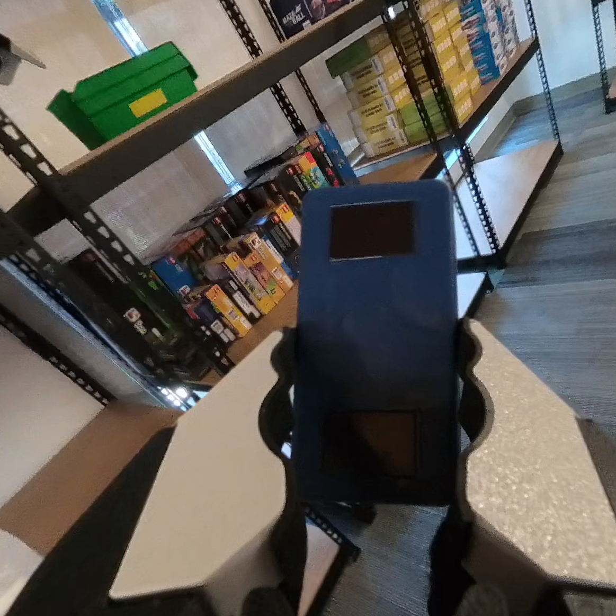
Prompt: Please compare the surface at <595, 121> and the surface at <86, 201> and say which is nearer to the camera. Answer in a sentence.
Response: Between the surface at <595, 121> and the surface at <86, 201>, the one closer to the camera is the surface at <86, 201>.

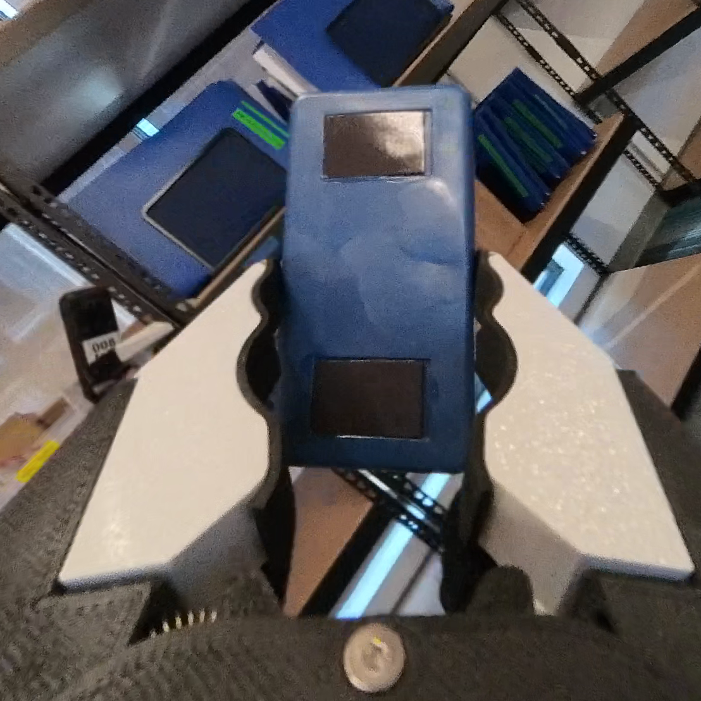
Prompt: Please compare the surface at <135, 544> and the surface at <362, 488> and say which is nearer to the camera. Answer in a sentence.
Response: Between the surface at <135, 544> and the surface at <362, 488>, the one closer to the camera is the surface at <135, 544>.

